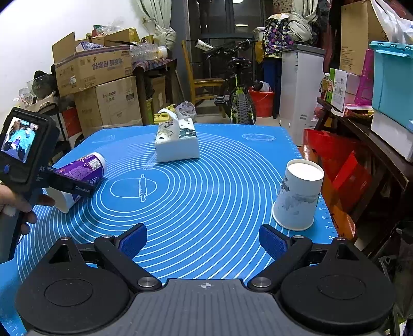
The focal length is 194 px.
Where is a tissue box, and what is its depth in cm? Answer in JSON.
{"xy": [177, 145], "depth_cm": 38.6}
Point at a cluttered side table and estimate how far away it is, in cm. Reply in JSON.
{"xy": [361, 126], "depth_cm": 57.3}
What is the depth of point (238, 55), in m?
1.282
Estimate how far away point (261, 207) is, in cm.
28.2
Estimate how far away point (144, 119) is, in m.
1.418
